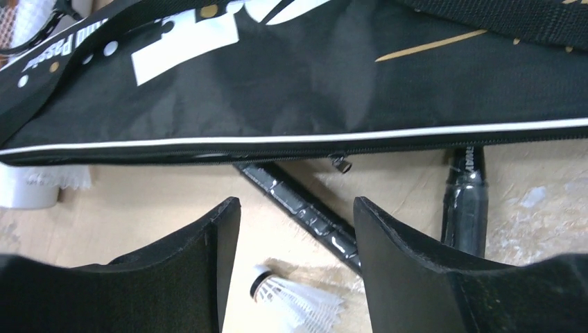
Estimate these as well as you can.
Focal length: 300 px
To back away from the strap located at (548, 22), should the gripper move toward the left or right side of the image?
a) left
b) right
a
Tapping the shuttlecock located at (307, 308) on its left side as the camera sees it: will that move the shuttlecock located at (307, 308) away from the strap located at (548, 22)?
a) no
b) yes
a
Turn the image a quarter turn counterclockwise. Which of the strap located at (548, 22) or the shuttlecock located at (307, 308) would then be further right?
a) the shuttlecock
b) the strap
a
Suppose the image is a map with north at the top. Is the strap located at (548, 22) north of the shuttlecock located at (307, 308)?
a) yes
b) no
a
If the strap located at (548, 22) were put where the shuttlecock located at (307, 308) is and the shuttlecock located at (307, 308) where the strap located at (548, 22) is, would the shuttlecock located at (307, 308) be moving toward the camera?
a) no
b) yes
b
